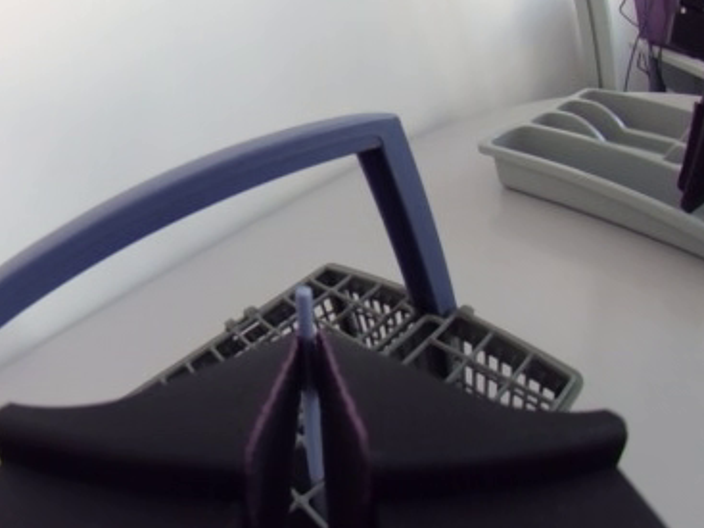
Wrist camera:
Input: distance from camera to pixel x=60, y=210? Use centimetres. Tell me briefly.
Output: Somewhere near 47.1 cm.
Input: For my depth test, please say which of pixel x=114, y=139 and pixel x=637, y=336 is the farther object. Tell me briefly.
Output: Pixel x=114, y=139 is the more distant one.
Input: Farther one, pixel x=48, y=317 or pixel x=41, y=52? Tell me briefly.
Output: Probably pixel x=48, y=317.
Input: Checking: how far is pixel x=70, y=319 from my camera right now? Use centimetres. Tell me briefly.
Output: Somewhere near 51.2 cm.
Input: Does pixel x=16, y=123 lie beyond 84 cm of the camera? (Y/N)
Output: N
Input: What is the direct line distance between pixel x=16, y=123 and pixel x=114, y=139? Use centimetres. Tell me briefly.
Output: It comes to 13.8 cm.
